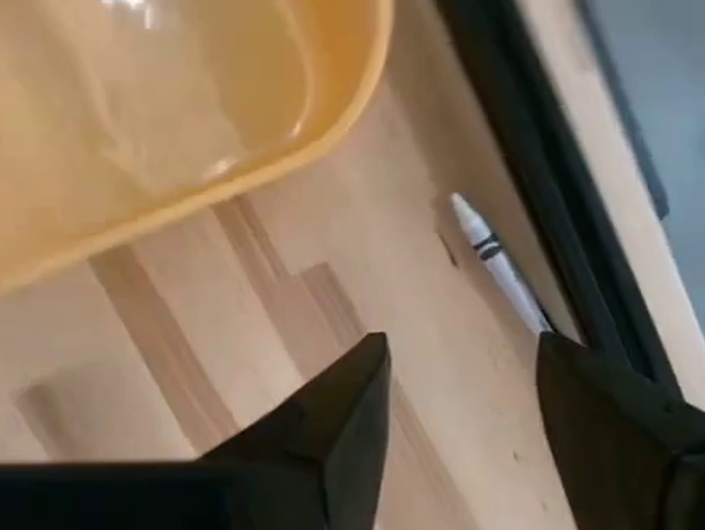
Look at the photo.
[INFO] gripper tip distance to the white crayon at (495, 272) (inches): 3
[INFO] gripper tip distance to the black frame rail at (530, 168) (inches): 3
